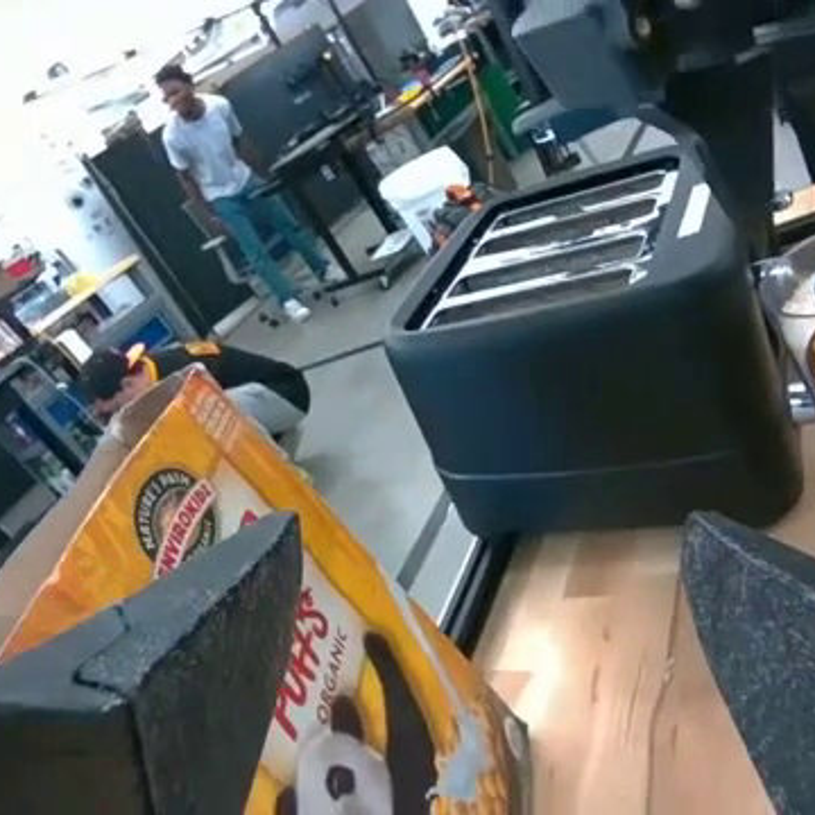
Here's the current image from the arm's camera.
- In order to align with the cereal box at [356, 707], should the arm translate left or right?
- To reach the cereal box at [356, 707], the hand has to go left.
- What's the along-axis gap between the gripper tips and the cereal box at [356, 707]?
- Depth-wise, along the approach, the cereal box at [356, 707] lies in front of the fingers by 132 mm.
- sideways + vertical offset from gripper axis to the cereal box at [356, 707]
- The alignment correction needed for the cereal box at [356, 707] in the tool frame is 38 mm to the left and 149 mm down.
